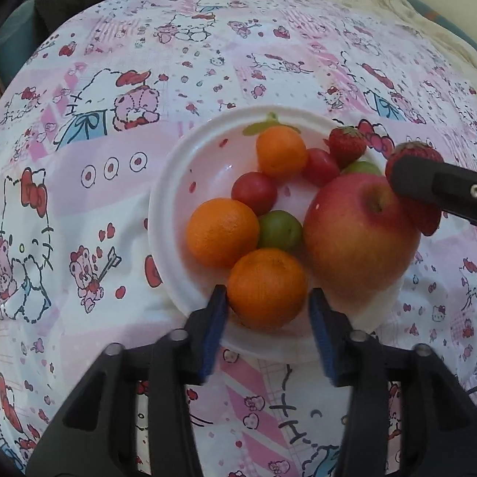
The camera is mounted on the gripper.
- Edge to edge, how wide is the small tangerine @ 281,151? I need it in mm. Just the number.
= 37
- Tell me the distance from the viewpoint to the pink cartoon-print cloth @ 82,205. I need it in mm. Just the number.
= 127
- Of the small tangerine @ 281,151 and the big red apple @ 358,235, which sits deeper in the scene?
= small tangerine
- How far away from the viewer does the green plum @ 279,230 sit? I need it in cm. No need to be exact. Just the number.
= 14
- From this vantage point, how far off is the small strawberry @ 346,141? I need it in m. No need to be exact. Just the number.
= 0.16
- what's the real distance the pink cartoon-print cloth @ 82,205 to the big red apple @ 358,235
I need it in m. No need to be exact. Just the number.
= 0.19
